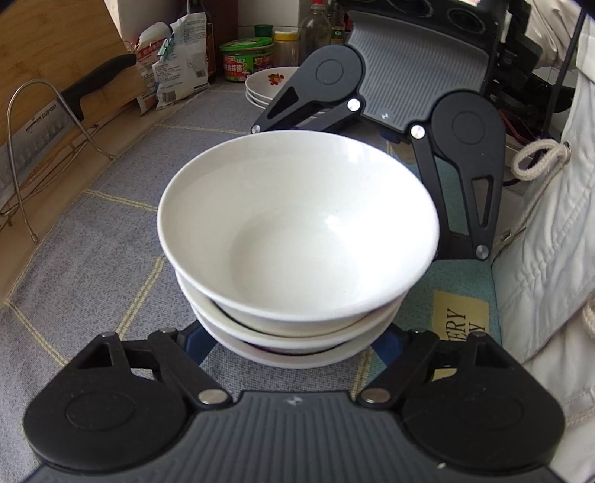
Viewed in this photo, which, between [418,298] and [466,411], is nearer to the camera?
[466,411]

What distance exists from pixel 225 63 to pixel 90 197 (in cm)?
36.3

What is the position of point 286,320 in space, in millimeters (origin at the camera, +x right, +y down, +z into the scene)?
(-2, 18, 70)

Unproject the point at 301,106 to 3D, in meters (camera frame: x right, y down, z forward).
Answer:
(0.004, -0.086, 0.152)

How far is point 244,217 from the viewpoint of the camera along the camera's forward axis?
0.457ft

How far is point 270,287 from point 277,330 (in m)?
0.043

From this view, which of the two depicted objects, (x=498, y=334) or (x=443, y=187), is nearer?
(x=498, y=334)

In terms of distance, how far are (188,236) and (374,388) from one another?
0.088 metres

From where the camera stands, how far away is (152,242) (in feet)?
0.658

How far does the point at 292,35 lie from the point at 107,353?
0.581 metres

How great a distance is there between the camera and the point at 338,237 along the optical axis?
0.469ft

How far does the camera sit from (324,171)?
0.142m

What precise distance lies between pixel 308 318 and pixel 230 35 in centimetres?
60.3

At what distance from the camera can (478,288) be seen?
0.187 metres

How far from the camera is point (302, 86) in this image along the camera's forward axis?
149 millimetres

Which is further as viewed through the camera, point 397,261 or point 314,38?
point 314,38

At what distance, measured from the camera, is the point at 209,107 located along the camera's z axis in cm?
36.3

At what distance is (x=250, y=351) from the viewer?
0.311ft

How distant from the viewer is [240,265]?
5.11 inches

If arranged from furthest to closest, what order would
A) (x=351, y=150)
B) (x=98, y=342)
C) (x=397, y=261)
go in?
(x=351, y=150) > (x=397, y=261) > (x=98, y=342)

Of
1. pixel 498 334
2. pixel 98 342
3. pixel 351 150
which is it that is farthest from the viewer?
pixel 498 334

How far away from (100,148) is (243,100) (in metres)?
0.225

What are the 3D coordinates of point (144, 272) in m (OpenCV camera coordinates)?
(-0.109, 0.016, 0.182)
